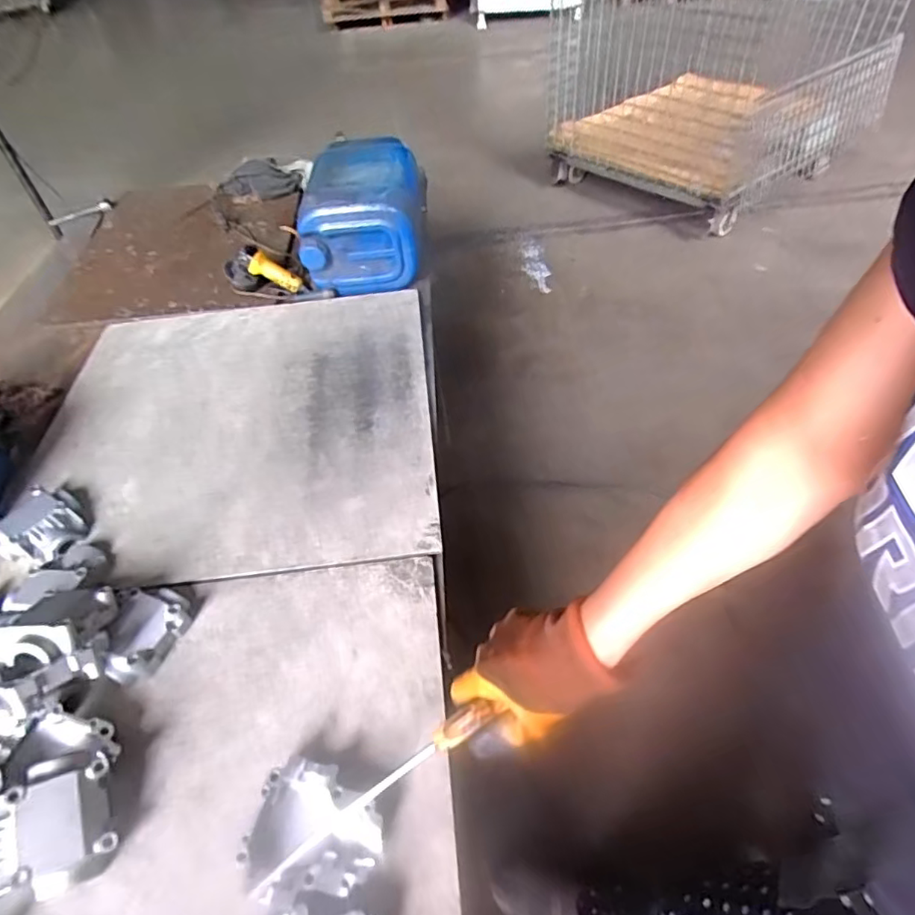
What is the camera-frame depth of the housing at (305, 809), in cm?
63.2
